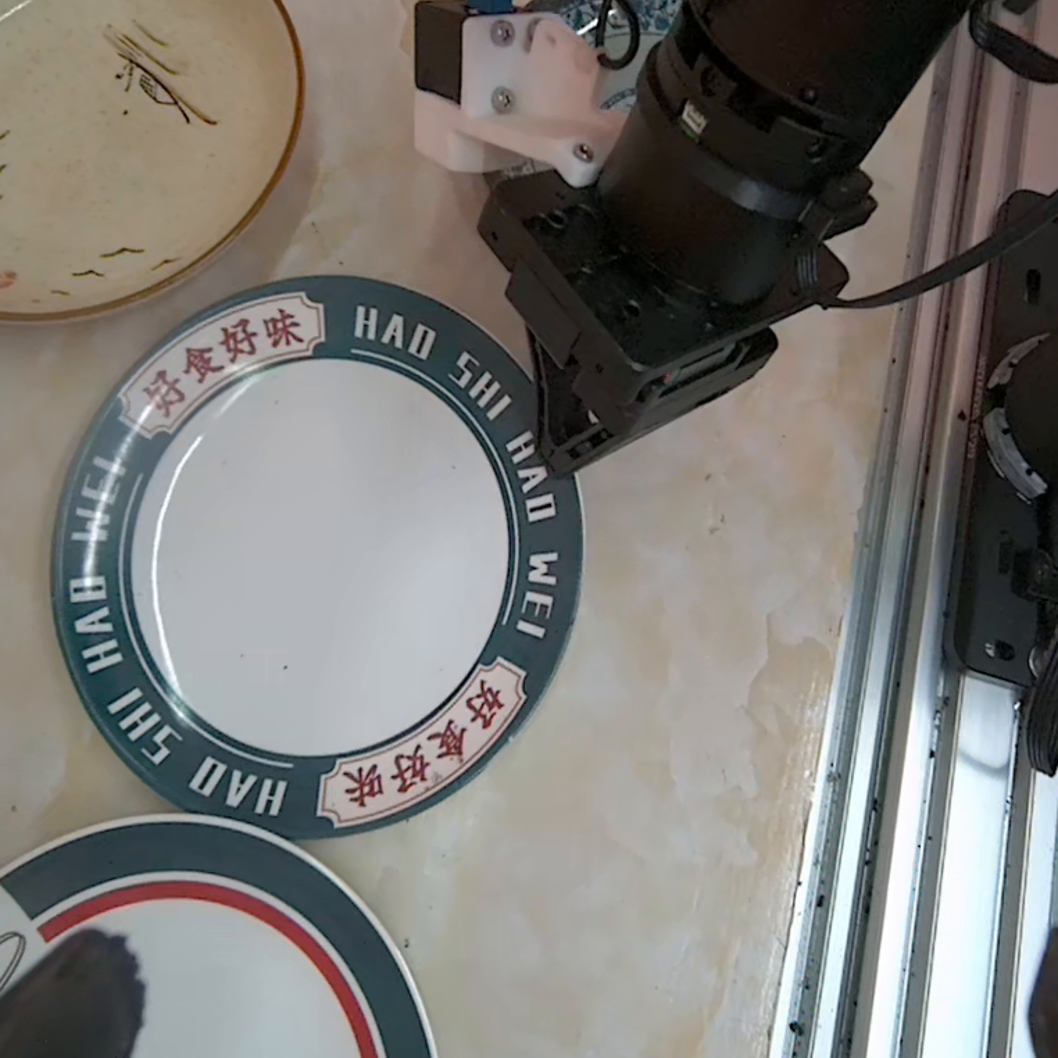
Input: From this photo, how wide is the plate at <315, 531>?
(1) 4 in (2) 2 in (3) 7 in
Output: (3) 7 in
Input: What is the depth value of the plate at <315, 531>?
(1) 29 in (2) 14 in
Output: (2) 14 in
